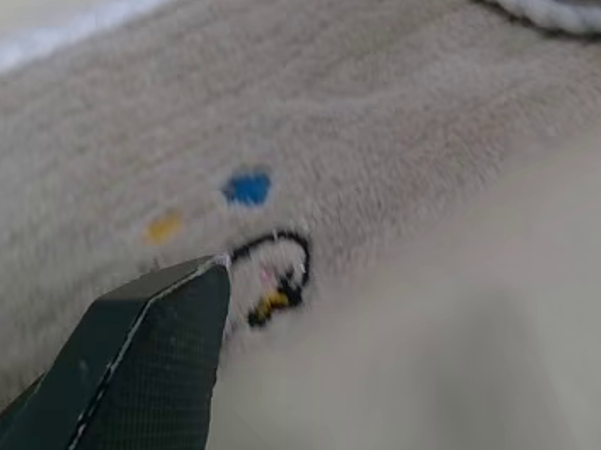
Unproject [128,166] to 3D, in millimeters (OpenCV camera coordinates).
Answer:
(-40, -14, 165)

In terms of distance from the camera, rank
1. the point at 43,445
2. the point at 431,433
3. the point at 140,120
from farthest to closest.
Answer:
1. the point at 140,120
2. the point at 431,433
3. the point at 43,445

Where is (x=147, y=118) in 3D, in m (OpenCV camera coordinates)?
(-0.038, -0.027, 0.174)

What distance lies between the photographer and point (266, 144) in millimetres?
167

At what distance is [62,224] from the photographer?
15.6 centimetres

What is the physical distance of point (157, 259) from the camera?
0.149m

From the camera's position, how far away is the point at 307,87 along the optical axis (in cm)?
17.8

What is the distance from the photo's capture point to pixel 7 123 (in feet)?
0.575

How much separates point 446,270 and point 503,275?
0.042 ft

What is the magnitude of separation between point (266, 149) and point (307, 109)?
17 mm

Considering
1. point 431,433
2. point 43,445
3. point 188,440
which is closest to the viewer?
point 43,445

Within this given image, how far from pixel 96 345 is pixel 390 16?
15.2 centimetres

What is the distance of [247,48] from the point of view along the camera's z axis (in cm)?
18.8

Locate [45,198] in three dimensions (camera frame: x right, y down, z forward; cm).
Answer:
(-5.7, -0.6, 16.0)

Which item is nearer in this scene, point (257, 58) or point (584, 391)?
point (584, 391)

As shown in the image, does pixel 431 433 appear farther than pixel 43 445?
Yes

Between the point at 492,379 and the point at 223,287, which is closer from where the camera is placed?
the point at 223,287

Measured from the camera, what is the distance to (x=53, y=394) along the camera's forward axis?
66 millimetres

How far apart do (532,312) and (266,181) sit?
0.222 ft

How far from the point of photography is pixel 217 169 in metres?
0.163

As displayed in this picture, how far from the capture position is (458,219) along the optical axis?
155mm

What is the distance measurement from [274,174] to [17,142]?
0.063 meters

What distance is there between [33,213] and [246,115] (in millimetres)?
54
